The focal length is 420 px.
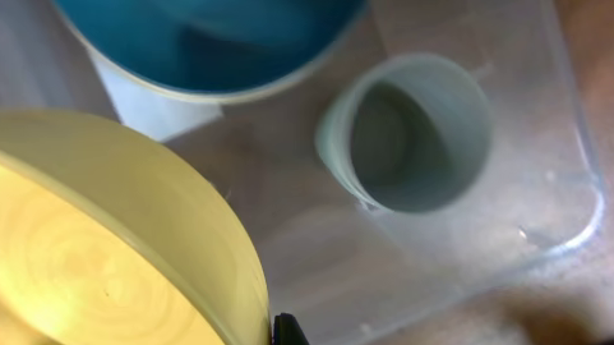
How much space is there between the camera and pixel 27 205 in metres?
0.11

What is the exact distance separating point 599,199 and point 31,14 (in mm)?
479

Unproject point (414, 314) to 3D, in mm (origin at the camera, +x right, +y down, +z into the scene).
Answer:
(91, 122, 356)

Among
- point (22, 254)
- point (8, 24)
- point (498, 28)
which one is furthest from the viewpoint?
point (498, 28)

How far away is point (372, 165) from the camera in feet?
1.08

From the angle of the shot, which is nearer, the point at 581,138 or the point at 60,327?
the point at 60,327

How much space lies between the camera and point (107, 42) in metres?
0.25

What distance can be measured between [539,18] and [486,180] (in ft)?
0.45

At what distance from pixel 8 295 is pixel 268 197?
0.22 metres

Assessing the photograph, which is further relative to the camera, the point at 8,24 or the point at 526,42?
the point at 526,42

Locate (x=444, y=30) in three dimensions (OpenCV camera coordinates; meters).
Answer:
(0.107, -0.112, 0.340)

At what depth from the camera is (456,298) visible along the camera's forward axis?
362mm

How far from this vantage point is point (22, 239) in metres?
0.11

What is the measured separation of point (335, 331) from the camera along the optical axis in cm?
34.4

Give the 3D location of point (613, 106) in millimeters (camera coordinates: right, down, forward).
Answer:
(258, -55, 372)

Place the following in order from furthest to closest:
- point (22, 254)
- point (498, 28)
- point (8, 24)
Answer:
point (498, 28) → point (8, 24) → point (22, 254)

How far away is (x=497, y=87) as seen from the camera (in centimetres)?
35.2

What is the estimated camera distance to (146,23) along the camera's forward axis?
0.909 feet

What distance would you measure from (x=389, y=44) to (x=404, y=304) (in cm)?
21.3

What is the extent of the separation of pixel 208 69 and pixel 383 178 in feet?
0.50

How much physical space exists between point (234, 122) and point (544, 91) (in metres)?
0.26

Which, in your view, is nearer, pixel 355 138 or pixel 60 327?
pixel 60 327

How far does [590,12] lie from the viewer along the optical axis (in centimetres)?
36.1
